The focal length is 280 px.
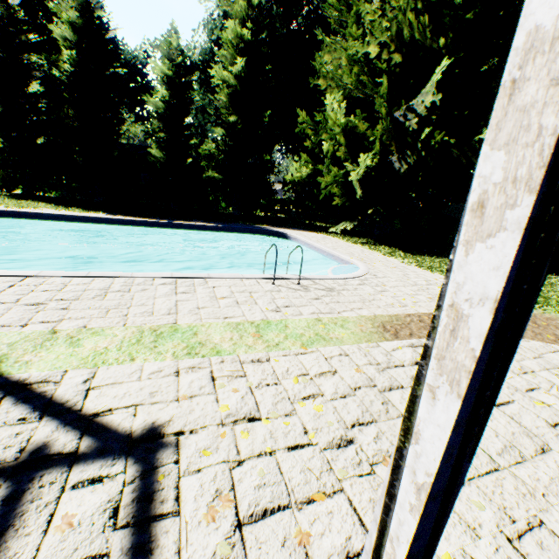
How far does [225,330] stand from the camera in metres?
4.35

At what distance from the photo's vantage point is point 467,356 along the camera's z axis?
762 mm

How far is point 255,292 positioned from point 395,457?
5.26 m

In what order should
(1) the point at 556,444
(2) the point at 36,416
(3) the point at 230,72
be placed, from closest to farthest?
(2) the point at 36,416 → (1) the point at 556,444 → (3) the point at 230,72

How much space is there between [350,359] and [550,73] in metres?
3.73

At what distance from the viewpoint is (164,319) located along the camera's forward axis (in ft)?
14.6

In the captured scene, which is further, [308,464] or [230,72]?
[230,72]

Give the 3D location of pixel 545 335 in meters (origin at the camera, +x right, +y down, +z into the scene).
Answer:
(5.42, 1.15, 5.70)

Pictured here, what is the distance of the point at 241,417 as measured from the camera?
2.71 metres

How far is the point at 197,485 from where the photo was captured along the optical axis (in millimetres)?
2047

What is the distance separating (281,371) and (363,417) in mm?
1073

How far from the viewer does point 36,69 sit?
18016 millimetres

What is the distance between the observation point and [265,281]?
6992mm

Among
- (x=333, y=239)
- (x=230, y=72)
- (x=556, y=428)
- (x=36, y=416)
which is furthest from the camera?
(x=230, y=72)

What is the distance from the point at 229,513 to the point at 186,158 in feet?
77.1

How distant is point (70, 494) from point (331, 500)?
1812 mm

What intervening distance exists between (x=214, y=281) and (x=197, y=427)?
4279 mm

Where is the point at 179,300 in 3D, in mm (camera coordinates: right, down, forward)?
(-1872, 400, 5230)

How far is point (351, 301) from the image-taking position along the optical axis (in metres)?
6.30

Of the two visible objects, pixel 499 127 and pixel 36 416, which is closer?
pixel 499 127

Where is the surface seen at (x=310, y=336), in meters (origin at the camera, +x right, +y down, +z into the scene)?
(0.50, 0.92, 4.48)

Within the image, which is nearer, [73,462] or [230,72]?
[73,462]

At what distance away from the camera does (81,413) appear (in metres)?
2.54
